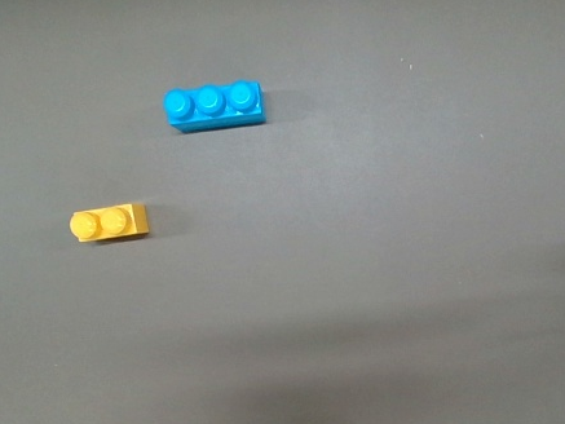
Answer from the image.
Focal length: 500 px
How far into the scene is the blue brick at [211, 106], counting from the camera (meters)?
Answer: The blue brick at [211, 106] lies at roughly 0.479 m from the camera.
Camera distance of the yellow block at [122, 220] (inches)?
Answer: Relative to the camera, the yellow block at [122, 220] sits at a depth of 19.7 in.
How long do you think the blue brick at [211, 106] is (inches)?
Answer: Tip to tip, the blue brick at [211, 106] measures about 3.6 in.
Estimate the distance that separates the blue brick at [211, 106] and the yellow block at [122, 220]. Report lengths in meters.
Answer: The distance from the blue brick at [211, 106] to the yellow block at [122, 220] is 0.143 m.
